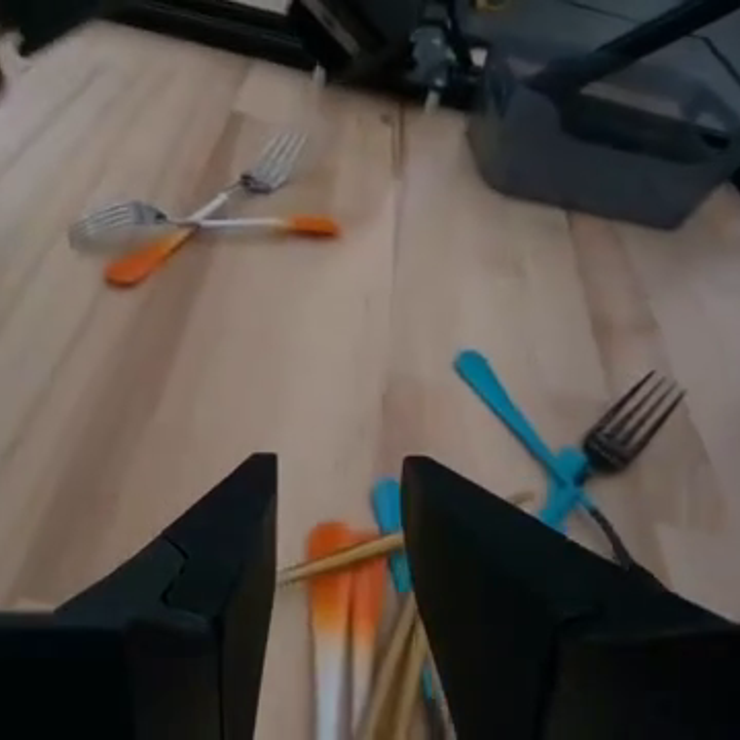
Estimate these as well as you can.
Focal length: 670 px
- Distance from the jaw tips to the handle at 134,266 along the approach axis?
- Around 10.7in.
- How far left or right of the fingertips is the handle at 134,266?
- Left: 3.8in.
